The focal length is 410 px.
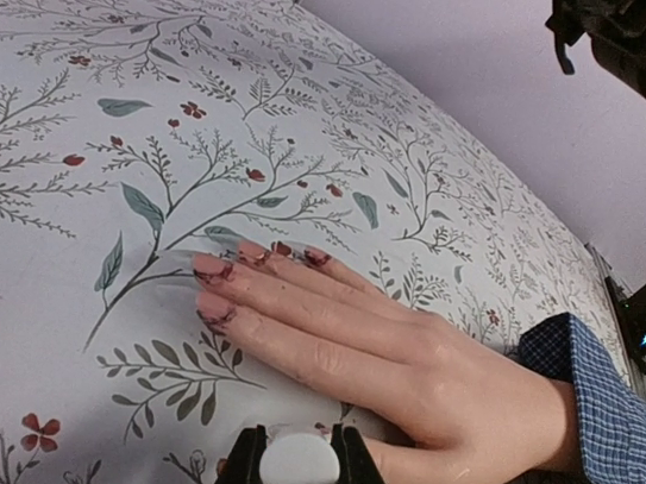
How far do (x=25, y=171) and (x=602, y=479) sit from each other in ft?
0.939

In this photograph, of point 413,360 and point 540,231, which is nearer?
point 413,360

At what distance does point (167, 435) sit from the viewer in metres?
0.105

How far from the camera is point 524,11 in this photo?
1.794 feet

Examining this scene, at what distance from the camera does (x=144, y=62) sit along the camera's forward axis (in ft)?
0.774

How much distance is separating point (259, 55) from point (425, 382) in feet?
1.061

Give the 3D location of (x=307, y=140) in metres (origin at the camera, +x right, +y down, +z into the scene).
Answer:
(-0.010, -0.071, 0.277)

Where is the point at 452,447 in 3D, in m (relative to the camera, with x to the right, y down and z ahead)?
(0.048, 0.075, 0.131)

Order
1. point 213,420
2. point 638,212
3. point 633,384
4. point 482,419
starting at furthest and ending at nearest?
point 638,212 > point 633,384 > point 482,419 > point 213,420

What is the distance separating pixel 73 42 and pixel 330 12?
0.589 m

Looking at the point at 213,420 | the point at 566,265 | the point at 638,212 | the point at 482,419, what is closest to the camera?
the point at 213,420

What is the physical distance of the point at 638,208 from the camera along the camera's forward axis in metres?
0.590

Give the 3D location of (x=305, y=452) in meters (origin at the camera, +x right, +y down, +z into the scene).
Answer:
(-0.003, 0.043, 0.075)

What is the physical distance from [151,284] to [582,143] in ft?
2.344

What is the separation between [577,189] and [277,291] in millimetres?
695

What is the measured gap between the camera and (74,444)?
0.087 meters

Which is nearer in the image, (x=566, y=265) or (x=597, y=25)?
(x=597, y=25)

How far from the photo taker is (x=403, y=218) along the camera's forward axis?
0.279 metres

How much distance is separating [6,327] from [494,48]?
726 mm

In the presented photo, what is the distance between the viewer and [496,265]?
12.55 inches

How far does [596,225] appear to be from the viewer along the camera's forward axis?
639mm

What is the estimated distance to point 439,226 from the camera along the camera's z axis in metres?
0.302
